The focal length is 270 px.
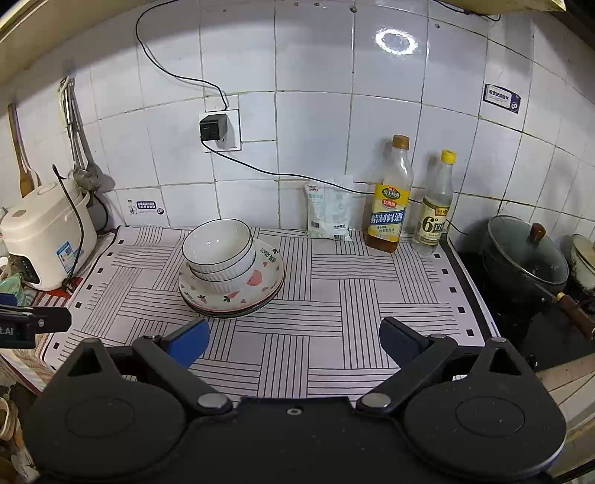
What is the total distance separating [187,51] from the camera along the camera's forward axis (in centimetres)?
40.4

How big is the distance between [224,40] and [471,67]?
50.0 cm

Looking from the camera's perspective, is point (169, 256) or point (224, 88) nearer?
point (224, 88)

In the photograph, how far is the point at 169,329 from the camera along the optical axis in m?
0.444

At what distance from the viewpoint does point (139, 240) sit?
0.635m

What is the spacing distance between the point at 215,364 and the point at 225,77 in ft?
1.704

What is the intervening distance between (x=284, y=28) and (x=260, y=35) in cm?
4.6

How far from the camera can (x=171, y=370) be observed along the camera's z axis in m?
0.069

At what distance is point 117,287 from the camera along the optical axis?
0.514 metres

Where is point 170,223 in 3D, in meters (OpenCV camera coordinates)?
(-0.331, -0.096, 0.684)

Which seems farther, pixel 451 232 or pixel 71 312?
pixel 451 232

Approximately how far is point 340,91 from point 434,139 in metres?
0.228

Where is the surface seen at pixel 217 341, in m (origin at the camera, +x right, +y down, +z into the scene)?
(-0.127, 0.134, 0.430)

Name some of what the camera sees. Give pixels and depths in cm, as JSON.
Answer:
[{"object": "lidded dark pot", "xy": [528, 261], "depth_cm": 42.4}]

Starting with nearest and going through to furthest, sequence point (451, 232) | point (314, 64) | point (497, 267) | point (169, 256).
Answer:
point (314, 64) < point (497, 267) < point (169, 256) < point (451, 232)

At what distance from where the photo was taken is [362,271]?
0.556 meters

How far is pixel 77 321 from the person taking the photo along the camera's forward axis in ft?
1.435

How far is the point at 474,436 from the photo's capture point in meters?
0.039
